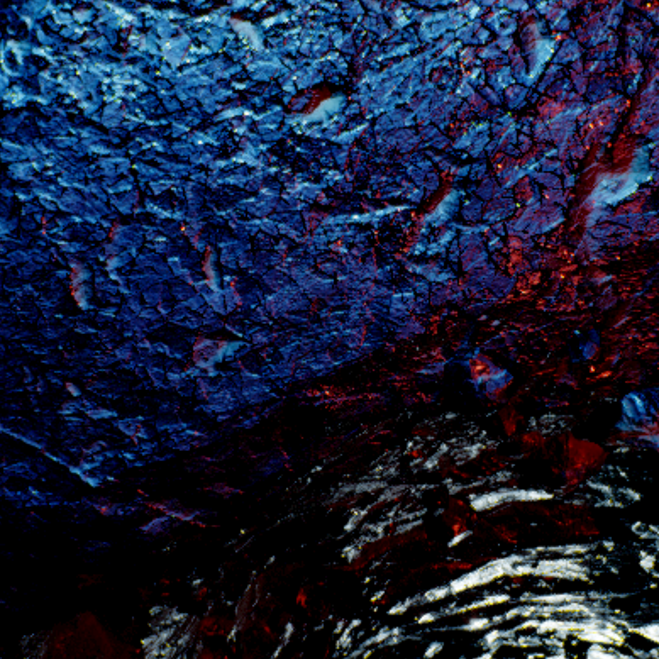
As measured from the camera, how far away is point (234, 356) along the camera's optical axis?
1.57 meters

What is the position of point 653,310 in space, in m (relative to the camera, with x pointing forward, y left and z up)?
(1.46, -0.93, 0.06)

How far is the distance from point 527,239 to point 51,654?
241 cm

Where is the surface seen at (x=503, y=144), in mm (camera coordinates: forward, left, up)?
(1319, -444, 467)

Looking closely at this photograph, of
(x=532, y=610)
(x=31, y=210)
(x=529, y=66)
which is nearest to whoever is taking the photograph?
(x=529, y=66)

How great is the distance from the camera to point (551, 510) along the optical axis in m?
2.97

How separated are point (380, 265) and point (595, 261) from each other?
1.91 feet

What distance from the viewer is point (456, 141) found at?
1.33 meters

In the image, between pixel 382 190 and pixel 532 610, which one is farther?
pixel 532 610

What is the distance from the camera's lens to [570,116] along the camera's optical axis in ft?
4.19

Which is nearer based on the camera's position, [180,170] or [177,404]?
[180,170]

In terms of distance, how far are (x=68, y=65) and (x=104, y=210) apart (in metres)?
0.35

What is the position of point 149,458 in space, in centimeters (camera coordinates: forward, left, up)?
(166, 51, -37)

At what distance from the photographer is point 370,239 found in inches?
56.5

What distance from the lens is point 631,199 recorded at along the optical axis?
132 cm

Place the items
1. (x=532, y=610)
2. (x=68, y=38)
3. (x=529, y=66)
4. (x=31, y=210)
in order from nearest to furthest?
(x=529, y=66), (x=68, y=38), (x=31, y=210), (x=532, y=610)

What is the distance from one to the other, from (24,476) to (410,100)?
1.55 metres

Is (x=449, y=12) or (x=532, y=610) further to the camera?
(x=532, y=610)

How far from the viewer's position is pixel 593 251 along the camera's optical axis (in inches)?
54.3

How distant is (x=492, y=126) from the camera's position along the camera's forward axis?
131 cm

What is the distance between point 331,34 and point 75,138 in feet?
2.30

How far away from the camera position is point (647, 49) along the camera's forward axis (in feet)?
4.02

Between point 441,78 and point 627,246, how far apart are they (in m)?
0.65
